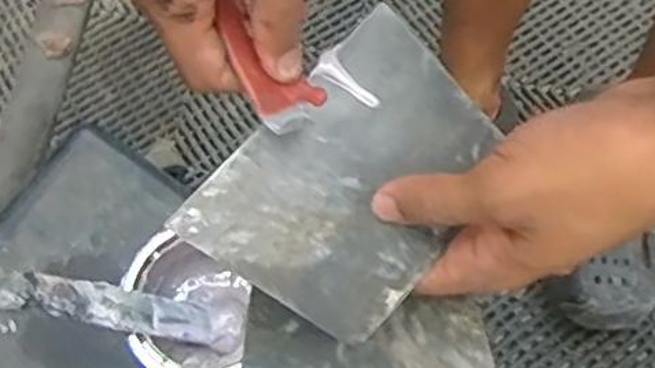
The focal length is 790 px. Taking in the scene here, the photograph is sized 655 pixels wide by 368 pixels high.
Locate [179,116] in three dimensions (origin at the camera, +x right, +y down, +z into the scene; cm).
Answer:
(-19.3, -8.9, 101.7)

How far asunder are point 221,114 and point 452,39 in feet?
1.117

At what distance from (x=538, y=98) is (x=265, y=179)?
0.762 m

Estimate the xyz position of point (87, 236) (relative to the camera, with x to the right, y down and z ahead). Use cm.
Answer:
(-19.1, 4.2, 62.1)

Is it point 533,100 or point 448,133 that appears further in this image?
point 533,100

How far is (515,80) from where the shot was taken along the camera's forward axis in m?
1.057

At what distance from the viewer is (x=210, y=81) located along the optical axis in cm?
34.0

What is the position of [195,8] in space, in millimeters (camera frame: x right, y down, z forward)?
(-54, -71, 315)

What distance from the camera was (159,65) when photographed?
3.454 feet

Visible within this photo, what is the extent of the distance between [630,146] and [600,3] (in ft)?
2.909

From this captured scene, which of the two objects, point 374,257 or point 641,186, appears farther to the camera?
point 374,257

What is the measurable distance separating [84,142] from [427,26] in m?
0.580

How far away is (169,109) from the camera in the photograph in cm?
101.9

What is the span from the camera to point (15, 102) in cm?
70.5

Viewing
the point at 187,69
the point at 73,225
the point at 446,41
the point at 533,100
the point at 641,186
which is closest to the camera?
the point at 641,186

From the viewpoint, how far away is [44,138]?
71.9 cm

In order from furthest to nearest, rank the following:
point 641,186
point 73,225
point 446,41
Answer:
point 446,41 → point 73,225 → point 641,186

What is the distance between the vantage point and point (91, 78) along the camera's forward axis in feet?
3.342

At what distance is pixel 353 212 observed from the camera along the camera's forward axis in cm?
35.4

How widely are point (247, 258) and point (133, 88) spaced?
2.423 feet

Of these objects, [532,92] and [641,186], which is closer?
[641,186]

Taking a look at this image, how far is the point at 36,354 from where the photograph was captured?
0.584 m

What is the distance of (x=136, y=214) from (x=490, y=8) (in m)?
0.401
